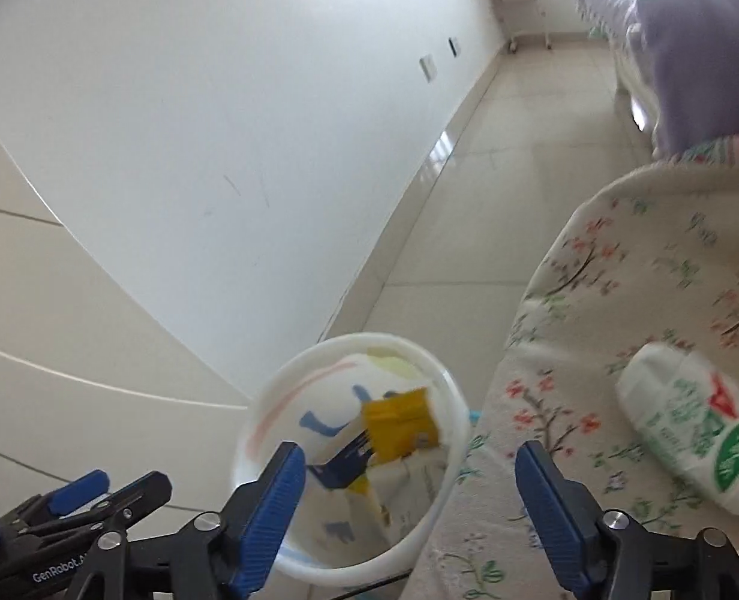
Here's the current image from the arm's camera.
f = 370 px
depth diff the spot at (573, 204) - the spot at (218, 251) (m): 0.25
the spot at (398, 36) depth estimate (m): 0.91
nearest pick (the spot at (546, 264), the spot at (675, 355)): spot at (675, 355)
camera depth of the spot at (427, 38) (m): 1.07
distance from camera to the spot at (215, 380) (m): 0.38
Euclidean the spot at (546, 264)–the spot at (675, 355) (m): 0.12
